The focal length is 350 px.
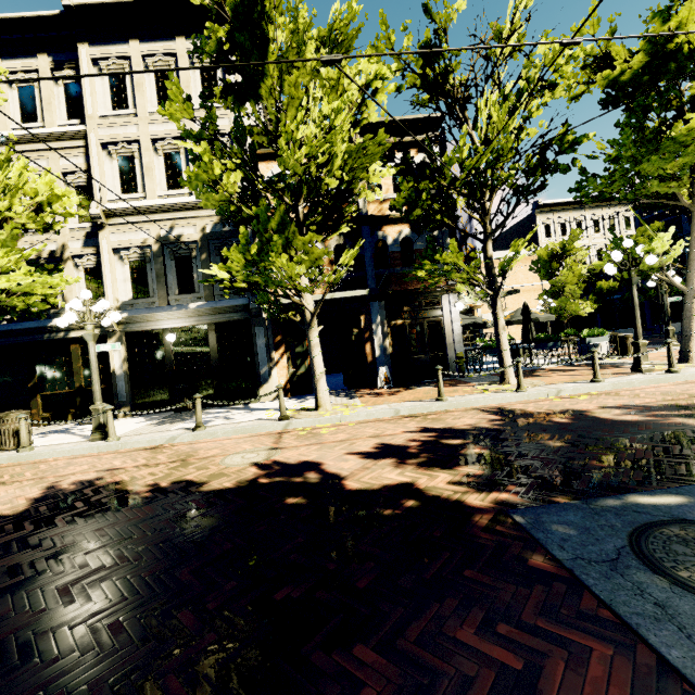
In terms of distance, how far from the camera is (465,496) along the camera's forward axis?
368 centimetres

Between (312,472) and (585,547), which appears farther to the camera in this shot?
(312,472)

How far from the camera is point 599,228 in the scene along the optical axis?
113 feet

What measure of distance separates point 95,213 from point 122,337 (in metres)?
4.27

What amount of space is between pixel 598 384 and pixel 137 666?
9.73 meters

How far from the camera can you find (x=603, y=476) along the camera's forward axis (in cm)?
380

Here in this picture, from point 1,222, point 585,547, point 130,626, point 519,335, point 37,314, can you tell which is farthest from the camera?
point 519,335

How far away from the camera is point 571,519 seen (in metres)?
3.00

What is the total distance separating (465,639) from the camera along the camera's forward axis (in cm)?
196

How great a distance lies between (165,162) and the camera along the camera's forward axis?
12.5 m

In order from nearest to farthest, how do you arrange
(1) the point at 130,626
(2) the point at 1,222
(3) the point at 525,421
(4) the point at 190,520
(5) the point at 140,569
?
1. (1) the point at 130,626
2. (5) the point at 140,569
3. (4) the point at 190,520
4. (3) the point at 525,421
5. (2) the point at 1,222

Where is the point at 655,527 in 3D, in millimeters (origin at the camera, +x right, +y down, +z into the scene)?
(2447, 1428, 2762)

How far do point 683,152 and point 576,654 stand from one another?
11658 mm

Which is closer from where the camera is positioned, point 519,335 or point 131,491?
point 131,491

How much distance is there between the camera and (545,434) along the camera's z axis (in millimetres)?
5473

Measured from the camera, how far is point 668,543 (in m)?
2.55

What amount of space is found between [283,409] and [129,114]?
12358 mm

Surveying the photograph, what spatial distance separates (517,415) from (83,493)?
297 inches

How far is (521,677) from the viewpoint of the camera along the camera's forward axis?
1.71 metres

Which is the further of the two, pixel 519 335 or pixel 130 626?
pixel 519 335

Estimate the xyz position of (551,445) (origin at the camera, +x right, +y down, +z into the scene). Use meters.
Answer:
(2.90, 1.40, 4.95)

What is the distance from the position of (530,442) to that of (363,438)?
2.77 metres

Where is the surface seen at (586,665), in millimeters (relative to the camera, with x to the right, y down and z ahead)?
(1196, 1586, 1735)
